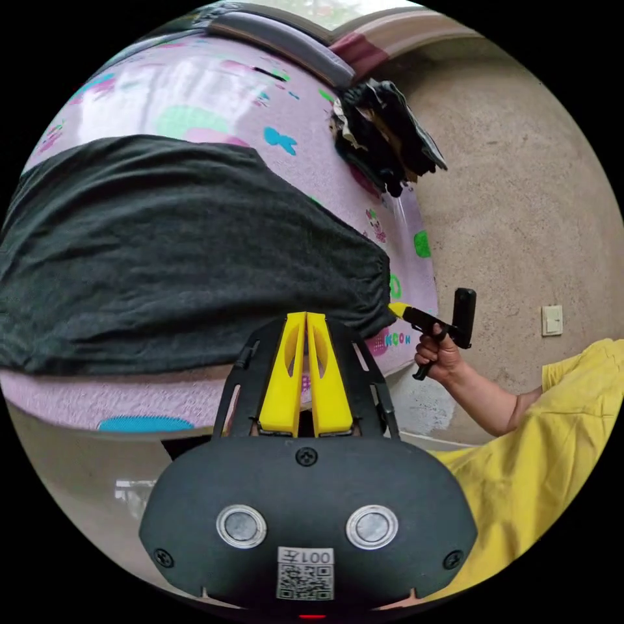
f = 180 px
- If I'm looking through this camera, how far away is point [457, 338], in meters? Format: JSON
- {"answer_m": 0.263}
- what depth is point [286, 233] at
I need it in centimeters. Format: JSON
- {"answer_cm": 24.9}
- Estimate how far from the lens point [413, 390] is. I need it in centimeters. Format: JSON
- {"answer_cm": 70.8}
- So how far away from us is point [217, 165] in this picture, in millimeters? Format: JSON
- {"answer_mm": 161}
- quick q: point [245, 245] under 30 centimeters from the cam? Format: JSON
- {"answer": true}
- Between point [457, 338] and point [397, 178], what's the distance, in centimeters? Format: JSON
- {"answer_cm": 57.2}
